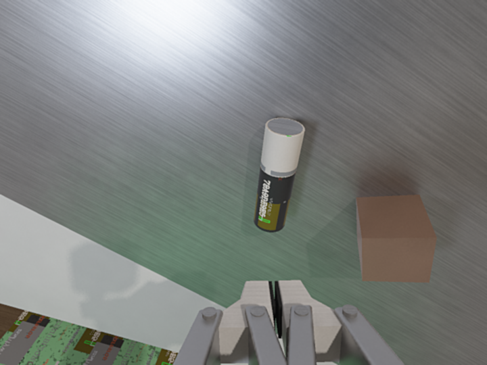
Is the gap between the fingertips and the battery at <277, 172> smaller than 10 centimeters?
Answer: Yes.
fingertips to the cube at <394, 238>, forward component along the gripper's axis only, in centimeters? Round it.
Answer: Approx. 5 centimeters.
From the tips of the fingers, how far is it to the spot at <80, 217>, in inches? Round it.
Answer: Distance is 8 inches.
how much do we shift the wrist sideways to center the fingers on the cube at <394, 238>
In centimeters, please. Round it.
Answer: It's 7 centimeters right.
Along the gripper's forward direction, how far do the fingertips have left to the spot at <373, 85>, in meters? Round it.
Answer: That'd be 0.06 meters.
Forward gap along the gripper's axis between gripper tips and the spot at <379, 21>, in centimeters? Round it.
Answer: The spot at <379, 21>: 5 centimeters.
